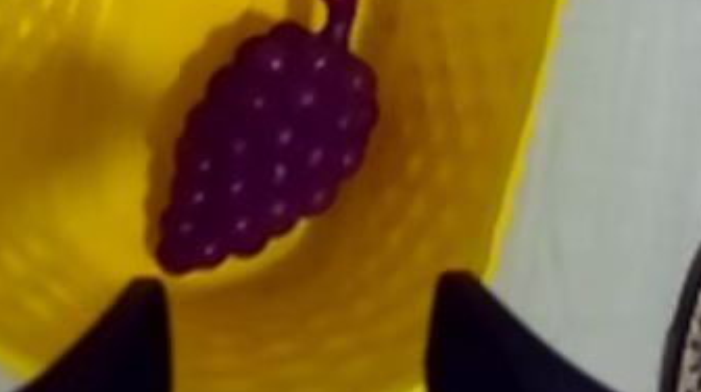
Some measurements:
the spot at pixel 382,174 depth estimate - 34 cm
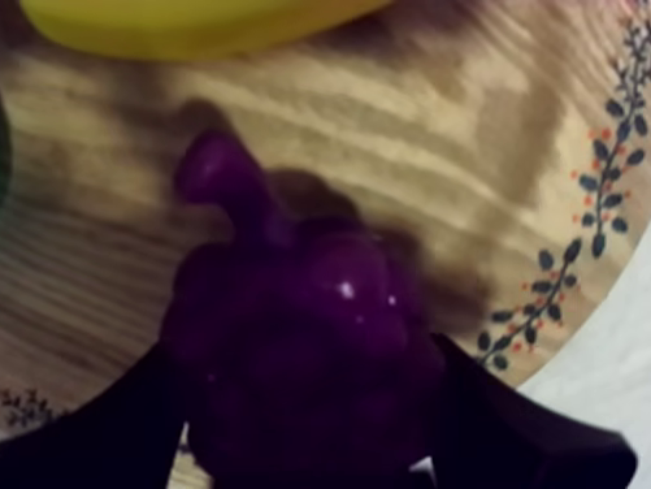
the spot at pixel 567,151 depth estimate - 14 cm
